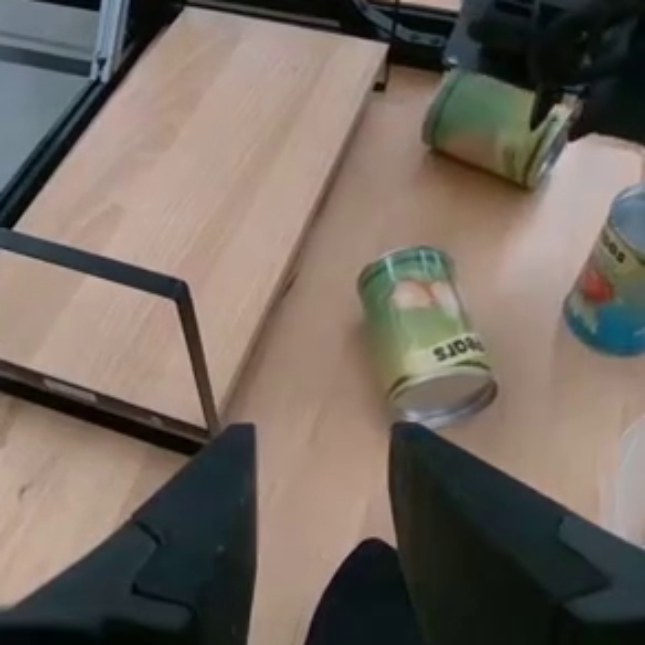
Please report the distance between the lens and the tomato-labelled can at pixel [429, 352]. Depth: 16.5 inches.
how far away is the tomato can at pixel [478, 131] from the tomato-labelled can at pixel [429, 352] It's about 9.2 inches.
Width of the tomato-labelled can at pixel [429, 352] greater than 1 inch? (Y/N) Y.
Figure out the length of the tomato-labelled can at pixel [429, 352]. 4.5 inches.
